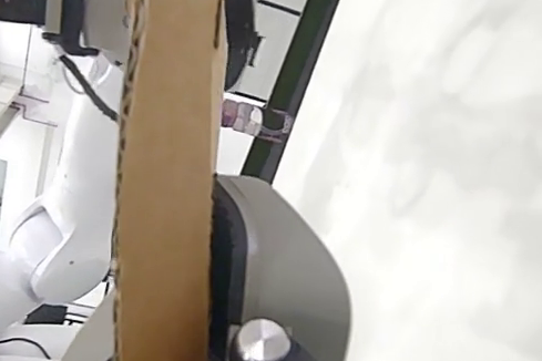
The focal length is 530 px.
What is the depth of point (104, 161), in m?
0.538
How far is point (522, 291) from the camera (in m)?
0.296
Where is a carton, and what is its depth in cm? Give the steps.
Location: (162, 151)
Opposite edges: (119, 124), (220, 123)
Span in pixels = sqrt((220 - 119)**2 + (124 - 123)**2) = 101 px
Physical span ~ 1.7 cm
Depth = focal length * physical span / span in pixels = 530 * 1.7 / 101 = 8.9 cm
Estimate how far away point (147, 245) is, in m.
0.082
